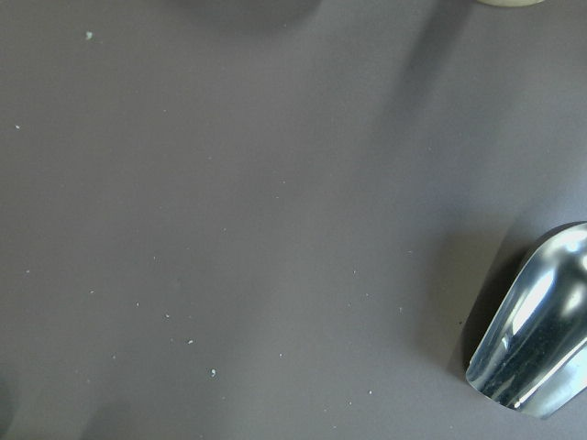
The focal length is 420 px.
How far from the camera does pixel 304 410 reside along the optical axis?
305mm

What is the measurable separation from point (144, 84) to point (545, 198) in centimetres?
30.8

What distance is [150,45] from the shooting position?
30.7cm

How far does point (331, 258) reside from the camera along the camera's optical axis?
0.309 metres

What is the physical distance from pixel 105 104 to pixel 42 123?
0.150 feet

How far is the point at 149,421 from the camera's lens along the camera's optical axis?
299mm

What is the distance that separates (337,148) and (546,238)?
154 millimetres

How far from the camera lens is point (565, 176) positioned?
321mm

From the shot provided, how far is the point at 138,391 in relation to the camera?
29.9cm

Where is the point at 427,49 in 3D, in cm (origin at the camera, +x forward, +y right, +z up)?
(31.8, 10.0, 12.7)

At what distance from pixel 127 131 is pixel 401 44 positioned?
21.1 cm

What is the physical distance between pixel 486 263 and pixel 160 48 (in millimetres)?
287

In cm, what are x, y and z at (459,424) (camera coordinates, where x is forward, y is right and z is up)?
(31.1, 12.1, -15.2)

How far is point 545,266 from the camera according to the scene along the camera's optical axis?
28.9 cm

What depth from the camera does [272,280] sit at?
0.306 meters

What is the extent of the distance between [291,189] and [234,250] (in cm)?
6.1

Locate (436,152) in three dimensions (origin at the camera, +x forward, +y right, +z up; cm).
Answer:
(31.6, 10.5, 4.9)

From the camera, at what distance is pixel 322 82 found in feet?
1.026
